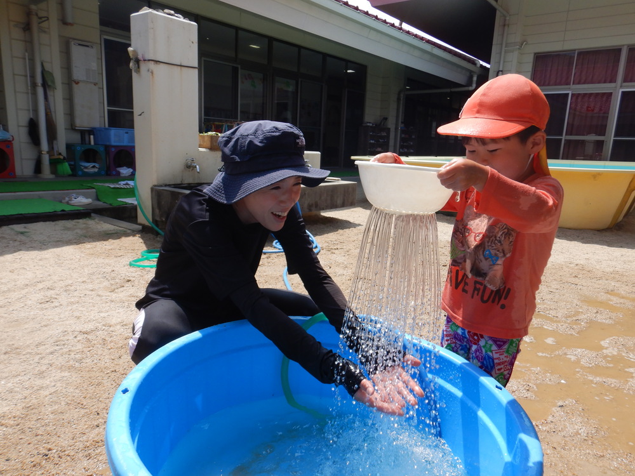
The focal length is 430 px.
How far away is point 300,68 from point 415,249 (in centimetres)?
956

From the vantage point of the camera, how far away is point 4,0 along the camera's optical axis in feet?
18.1

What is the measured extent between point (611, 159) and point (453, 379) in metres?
8.85

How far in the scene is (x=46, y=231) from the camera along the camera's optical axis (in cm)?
386

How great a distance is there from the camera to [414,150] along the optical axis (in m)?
13.5

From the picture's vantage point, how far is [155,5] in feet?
22.8

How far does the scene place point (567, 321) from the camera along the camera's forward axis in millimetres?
2646

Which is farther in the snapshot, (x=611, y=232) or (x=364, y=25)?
(x=364, y=25)

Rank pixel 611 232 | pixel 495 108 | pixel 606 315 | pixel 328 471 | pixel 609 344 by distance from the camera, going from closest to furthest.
pixel 495 108 → pixel 328 471 → pixel 609 344 → pixel 606 315 → pixel 611 232

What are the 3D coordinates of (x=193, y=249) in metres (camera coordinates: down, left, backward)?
(0.04, 0.41, -1.42)

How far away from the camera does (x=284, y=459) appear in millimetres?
1505

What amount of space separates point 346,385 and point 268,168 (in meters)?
0.69

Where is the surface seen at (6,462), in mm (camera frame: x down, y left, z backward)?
(698, 969, -1337)

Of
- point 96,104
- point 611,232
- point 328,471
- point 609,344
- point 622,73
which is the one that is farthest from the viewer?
point 622,73

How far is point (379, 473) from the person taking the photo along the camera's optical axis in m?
1.42

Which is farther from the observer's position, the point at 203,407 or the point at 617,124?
the point at 617,124

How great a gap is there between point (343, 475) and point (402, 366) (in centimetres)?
40

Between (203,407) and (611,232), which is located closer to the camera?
(203,407)

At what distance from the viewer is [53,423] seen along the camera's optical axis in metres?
1.52

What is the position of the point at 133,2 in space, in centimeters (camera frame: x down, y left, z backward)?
(-371, 290, -676)

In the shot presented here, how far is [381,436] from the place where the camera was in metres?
1.56

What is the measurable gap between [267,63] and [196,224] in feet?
28.0

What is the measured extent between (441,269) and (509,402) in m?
2.41
